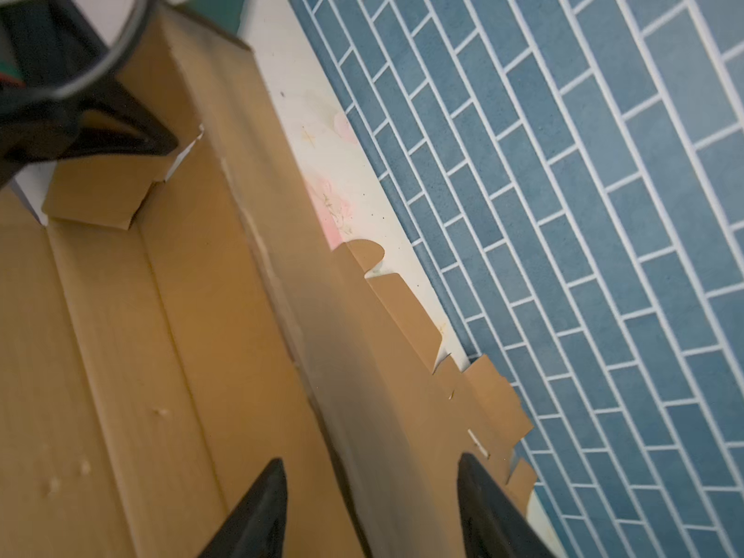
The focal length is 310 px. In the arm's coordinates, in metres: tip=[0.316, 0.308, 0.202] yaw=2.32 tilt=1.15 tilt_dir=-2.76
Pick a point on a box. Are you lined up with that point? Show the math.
Box: pixel (148, 345)
Where the gripper would land if lowered straight down: (341, 474)
Offset right in the picture ≈ -0.055 m
Offset up in the picture ≈ 0.079 m
Picture right, in the arm's axes = (cos(yaw), sin(yaw)) = (cos(2.32), sin(2.32)) = (-0.681, 0.732)
Picture up, in the arm's axes = (-sin(yaw), cos(yaw)) = (-0.732, -0.681)
Move = offset right · picture right + offset up · picture up = -0.055 · (-0.681, 0.732) + 0.079 · (-0.732, -0.681) = (-0.020, -0.094) m
Goal = tip + move = (0.316, 0.308) + (-0.020, -0.094) = (0.296, 0.214) m
Distance to move = √((-0.020)² + (-0.094)²) = 0.096 m
Lined up (within 0.02 m)? 0.096 ≥ 0.02, so no
